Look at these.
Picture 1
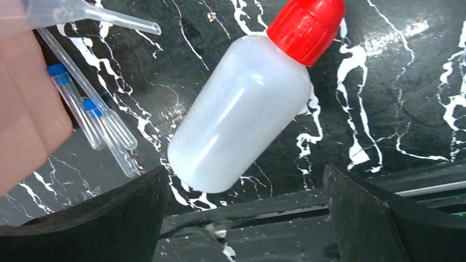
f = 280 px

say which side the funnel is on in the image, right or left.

Left.

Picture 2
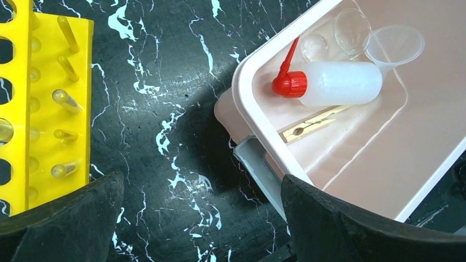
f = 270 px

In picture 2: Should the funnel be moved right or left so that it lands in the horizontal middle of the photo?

Left.

